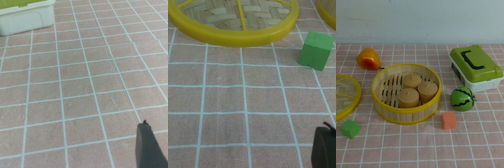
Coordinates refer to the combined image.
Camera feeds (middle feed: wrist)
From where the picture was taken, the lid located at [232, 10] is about 35 cm away.
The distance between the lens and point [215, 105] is 26 cm.
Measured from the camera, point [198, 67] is 30 cm away.
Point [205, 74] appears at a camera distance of 29 cm.
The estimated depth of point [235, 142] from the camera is 23 cm.
